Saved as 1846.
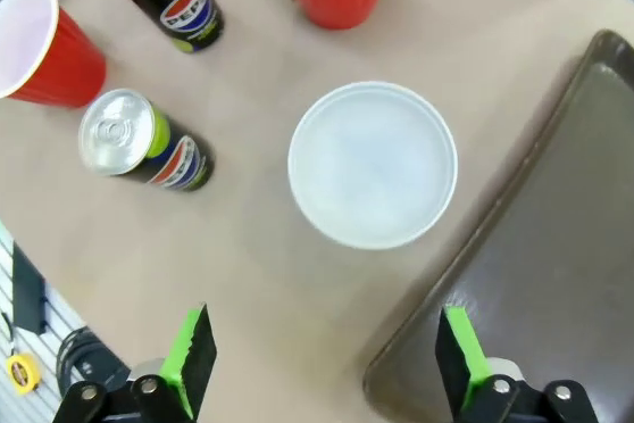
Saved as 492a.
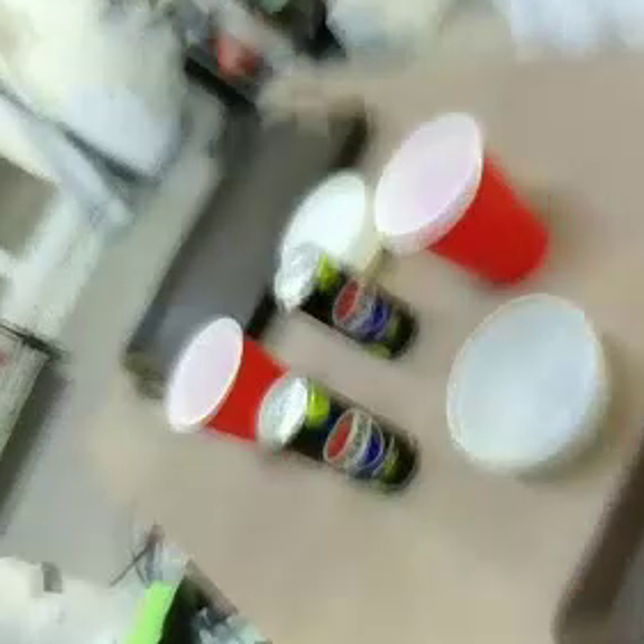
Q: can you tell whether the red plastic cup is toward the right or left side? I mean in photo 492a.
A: right
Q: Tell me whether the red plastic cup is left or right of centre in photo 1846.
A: left
